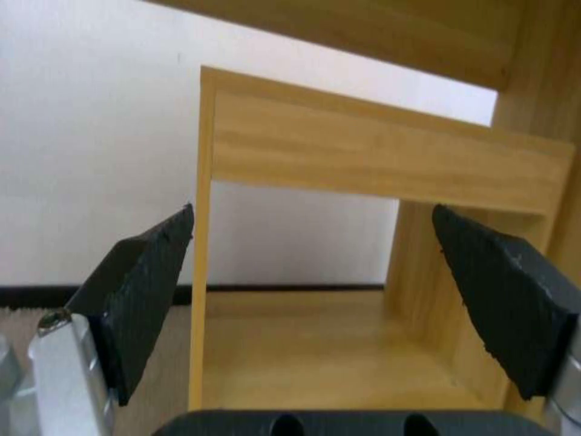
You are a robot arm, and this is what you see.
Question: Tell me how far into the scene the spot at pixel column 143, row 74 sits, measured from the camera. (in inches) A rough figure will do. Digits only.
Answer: 28

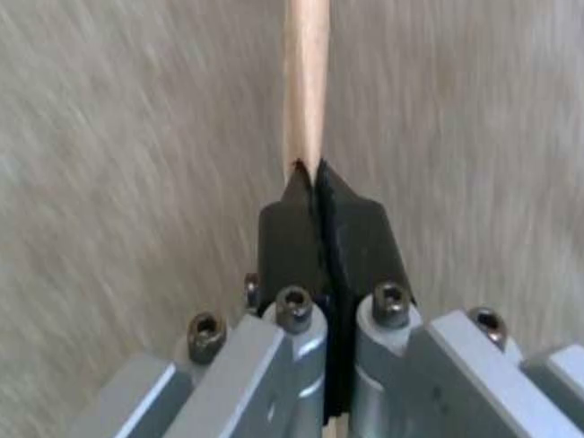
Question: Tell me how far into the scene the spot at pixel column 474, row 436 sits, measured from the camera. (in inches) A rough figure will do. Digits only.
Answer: 3

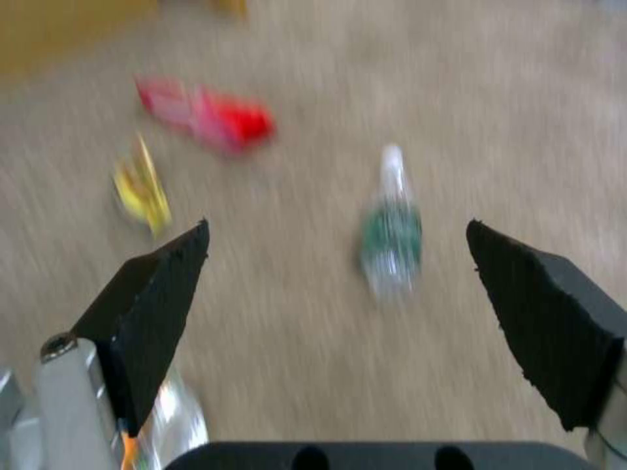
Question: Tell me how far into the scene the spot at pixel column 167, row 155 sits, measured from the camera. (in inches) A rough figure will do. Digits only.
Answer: 17

